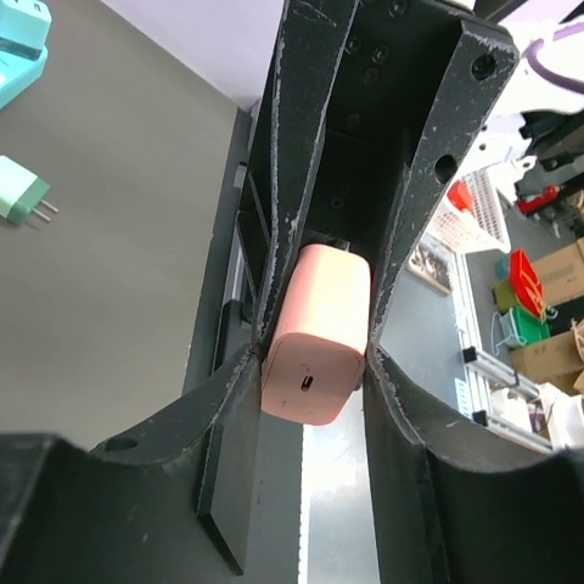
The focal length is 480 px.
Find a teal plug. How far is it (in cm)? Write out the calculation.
Pixel: (5, 187)
Opposite edges: (2, 217), (32, 173)
Span in pixels = √((32 - 2)² + (217 - 173)²) = 53 px
True span ≈ 4.5 cm
Distance from the camera = focal length · true span / span in pixels = 480 · 4.5 / 53 = 40.8 cm
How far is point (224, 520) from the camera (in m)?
0.09
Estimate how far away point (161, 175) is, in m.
0.55
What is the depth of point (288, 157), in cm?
15.3
